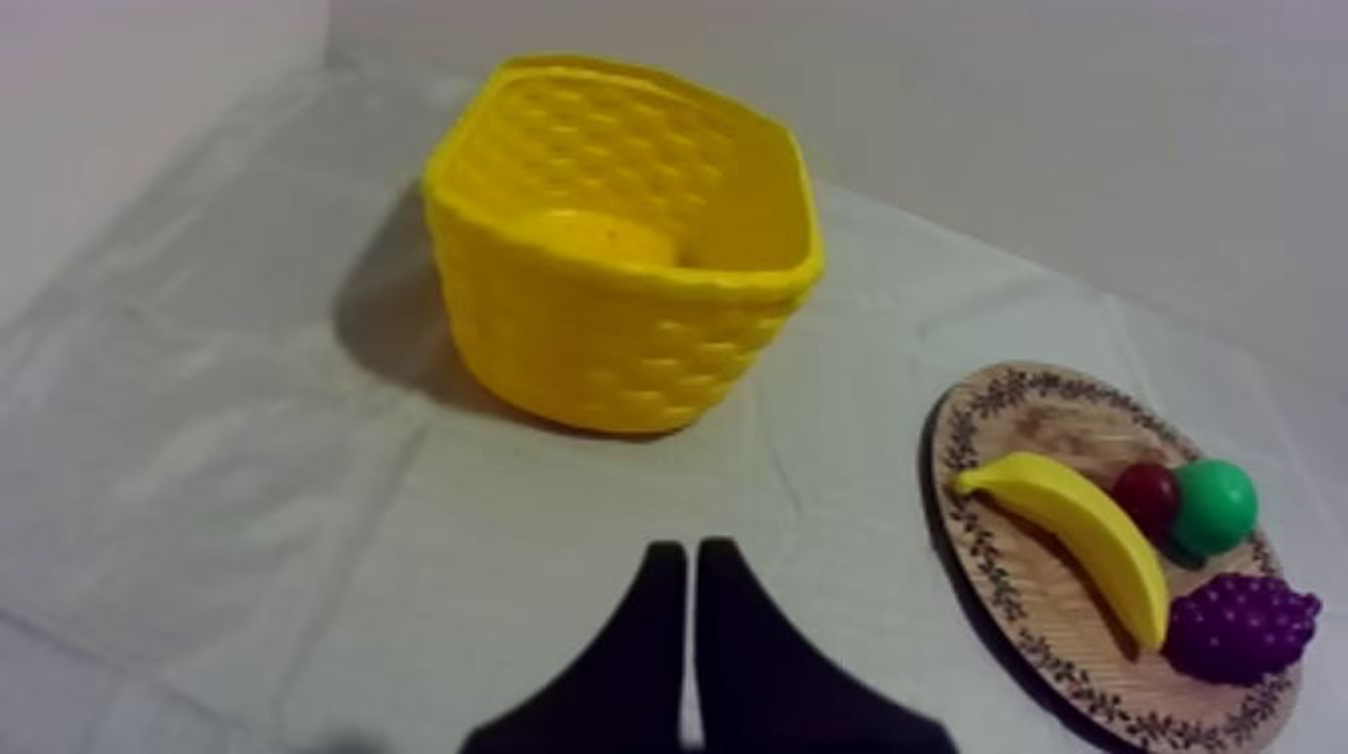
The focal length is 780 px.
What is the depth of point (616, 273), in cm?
30.4
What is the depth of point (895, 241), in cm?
64.2
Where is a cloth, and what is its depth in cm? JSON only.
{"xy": [241, 502], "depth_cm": 30.4}
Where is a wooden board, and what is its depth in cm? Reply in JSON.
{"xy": [1044, 602], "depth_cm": 36.5}
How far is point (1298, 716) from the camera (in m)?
0.332
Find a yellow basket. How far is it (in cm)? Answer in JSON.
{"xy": [602, 301], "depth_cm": 31.4}
